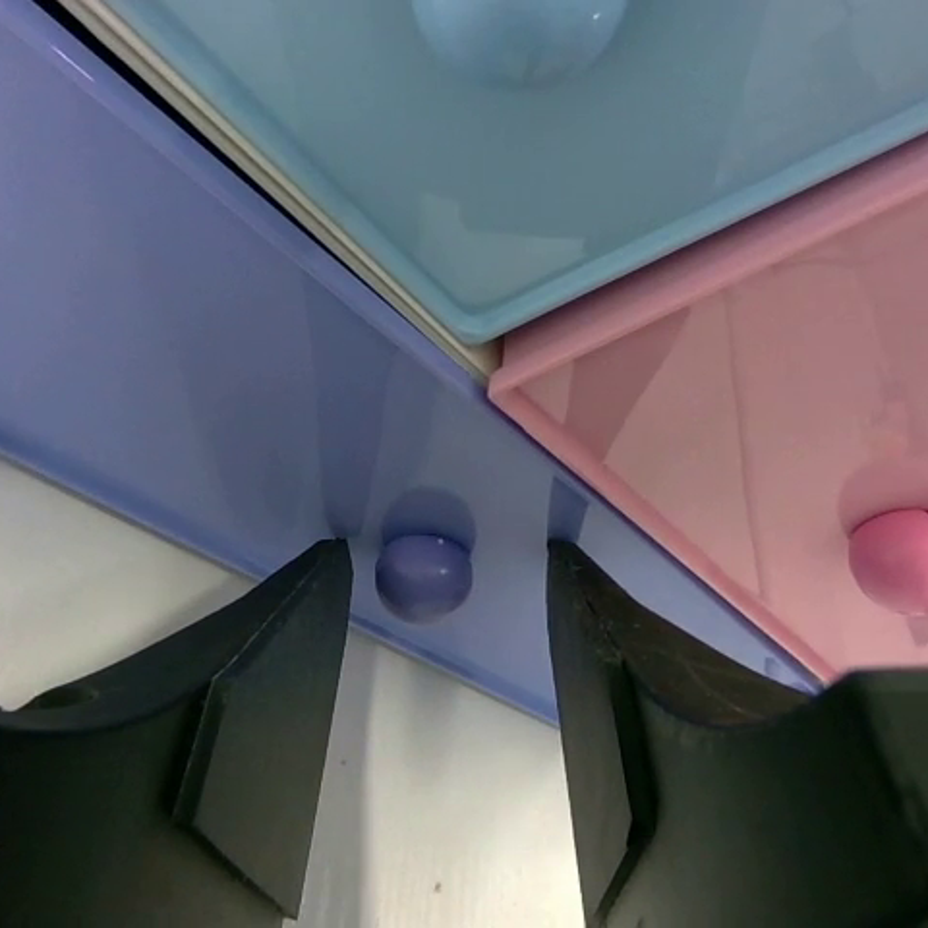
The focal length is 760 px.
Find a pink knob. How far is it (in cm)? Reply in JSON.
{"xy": [913, 555], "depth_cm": 12.4}
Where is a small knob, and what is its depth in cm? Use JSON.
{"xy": [422, 575], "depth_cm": 14.5}
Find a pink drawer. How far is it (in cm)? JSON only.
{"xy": [865, 352], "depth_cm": 9.7}
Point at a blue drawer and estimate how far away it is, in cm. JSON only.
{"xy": [78, 294], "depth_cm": 9.9}
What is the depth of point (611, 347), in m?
0.100
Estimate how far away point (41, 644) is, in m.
0.125
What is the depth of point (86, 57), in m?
0.074
